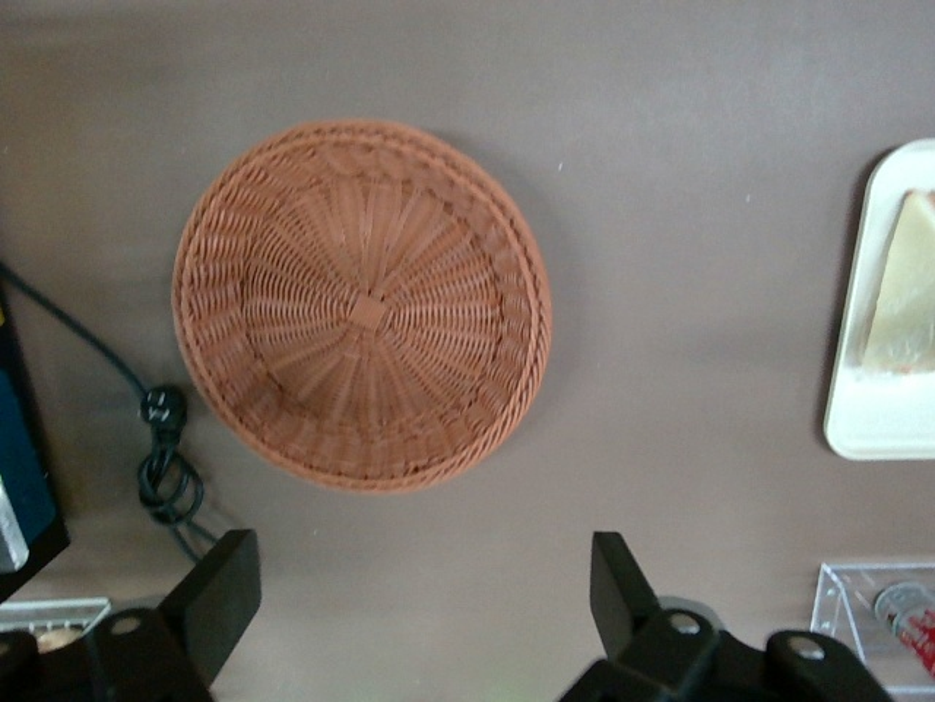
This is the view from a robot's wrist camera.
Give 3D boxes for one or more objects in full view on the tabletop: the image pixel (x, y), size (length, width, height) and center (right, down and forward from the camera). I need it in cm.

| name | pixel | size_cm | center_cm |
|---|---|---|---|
| brown wicker basket | [364, 306] | [28.1, 28.0, 5.9] | [-8.1, -2.9, 45.9] |

